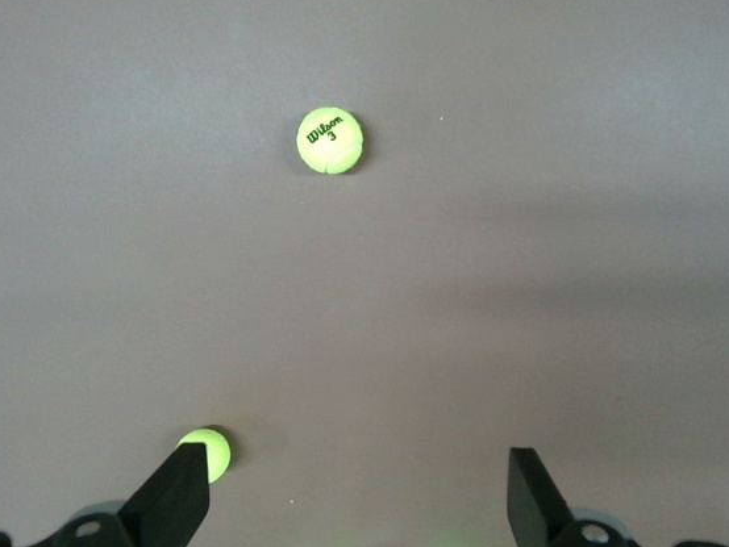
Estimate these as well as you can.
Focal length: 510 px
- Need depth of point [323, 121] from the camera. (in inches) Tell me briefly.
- From the lens, point [323, 121] is about 20.4 in away.
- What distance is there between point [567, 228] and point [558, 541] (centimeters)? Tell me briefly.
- Point [567, 228] and point [558, 541] sit about 52.3 cm from each other.
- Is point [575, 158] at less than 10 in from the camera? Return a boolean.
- False
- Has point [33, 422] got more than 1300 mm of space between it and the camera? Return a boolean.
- False
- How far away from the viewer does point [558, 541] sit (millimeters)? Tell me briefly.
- The camera sees point [558, 541] at a depth of 106 mm.
